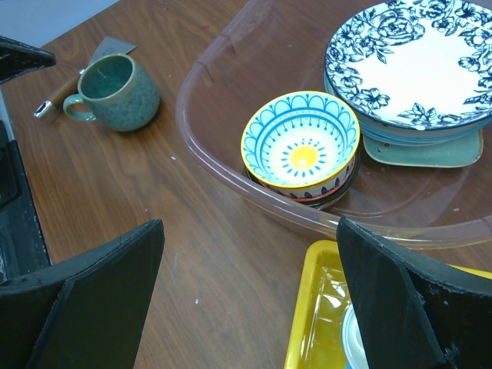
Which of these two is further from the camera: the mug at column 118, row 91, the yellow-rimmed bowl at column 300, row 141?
The mug
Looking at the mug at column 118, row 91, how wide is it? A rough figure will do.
Roughly 0.12 metres
